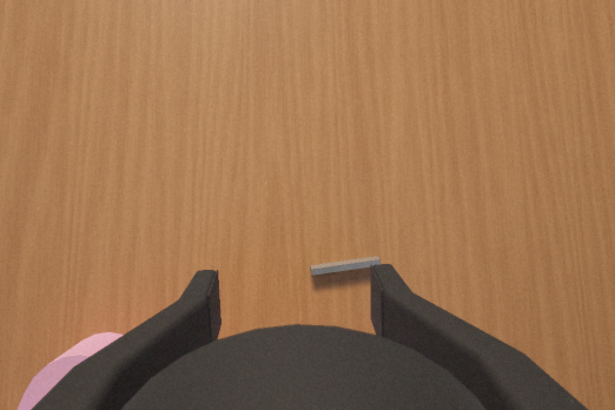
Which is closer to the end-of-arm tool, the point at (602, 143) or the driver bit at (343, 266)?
The driver bit at (343, 266).
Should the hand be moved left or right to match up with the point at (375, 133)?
Right.
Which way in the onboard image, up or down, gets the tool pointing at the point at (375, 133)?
Up.
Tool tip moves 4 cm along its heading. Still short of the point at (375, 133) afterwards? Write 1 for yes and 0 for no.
1
